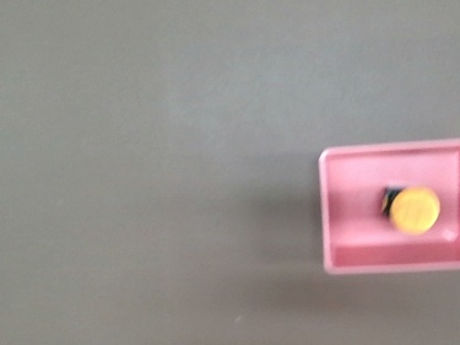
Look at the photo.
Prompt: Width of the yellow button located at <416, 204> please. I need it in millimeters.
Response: roughly 40 millimeters

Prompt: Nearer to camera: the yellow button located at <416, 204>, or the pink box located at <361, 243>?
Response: Going with the yellow button.

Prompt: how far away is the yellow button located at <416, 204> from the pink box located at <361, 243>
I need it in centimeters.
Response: roughly 10.4 centimeters

